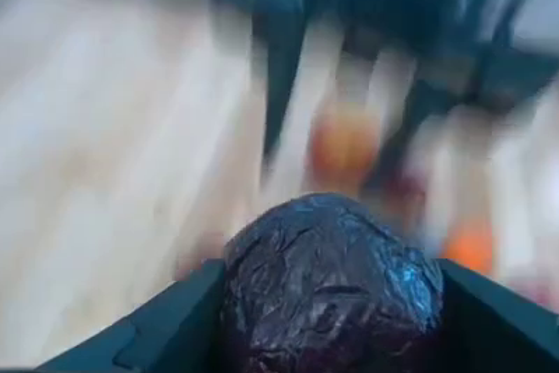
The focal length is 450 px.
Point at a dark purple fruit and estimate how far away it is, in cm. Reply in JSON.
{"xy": [331, 316], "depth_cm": 7.9}
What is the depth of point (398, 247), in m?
0.09
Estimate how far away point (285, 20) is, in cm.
23.3
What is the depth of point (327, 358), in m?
0.08
